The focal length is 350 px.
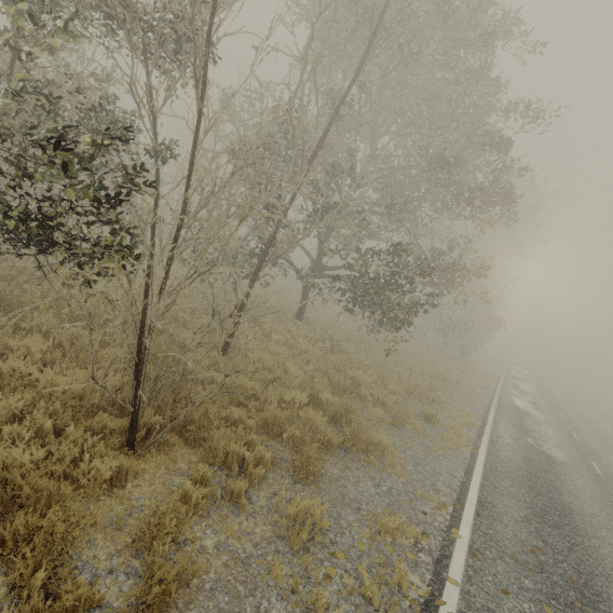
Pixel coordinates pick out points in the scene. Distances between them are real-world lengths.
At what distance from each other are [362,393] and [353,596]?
6.46m

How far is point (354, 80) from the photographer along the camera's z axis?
340 inches

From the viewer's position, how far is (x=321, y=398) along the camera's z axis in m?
8.93

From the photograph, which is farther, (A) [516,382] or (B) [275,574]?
(A) [516,382]

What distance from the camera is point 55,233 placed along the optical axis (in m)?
4.81

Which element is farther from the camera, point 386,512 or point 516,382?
point 516,382

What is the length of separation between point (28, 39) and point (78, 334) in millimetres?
5993

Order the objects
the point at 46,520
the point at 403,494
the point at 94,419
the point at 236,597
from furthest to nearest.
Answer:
the point at 403,494 > the point at 94,419 > the point at 236,597 > the point at 46,520

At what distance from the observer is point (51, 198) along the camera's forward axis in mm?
4487

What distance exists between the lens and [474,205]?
12.9 metres

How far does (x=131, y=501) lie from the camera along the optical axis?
165 inches

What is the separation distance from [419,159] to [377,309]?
6.46 metres

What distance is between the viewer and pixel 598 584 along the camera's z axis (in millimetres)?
5527

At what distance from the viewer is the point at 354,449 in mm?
7045

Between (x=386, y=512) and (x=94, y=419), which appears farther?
(x=386, y=512)

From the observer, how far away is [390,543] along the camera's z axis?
5061 mm

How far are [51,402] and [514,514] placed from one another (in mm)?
8283

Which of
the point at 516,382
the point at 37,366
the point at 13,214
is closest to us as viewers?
the point at 13,214

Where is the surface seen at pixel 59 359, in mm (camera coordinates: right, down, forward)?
(-4199, 901, 6154)

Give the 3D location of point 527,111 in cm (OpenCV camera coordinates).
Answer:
(855, -753, 1266)

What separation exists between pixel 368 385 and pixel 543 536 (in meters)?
5.67

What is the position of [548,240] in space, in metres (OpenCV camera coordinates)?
(19.46, -5.33, 26.60)

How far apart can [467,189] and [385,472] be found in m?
10.4
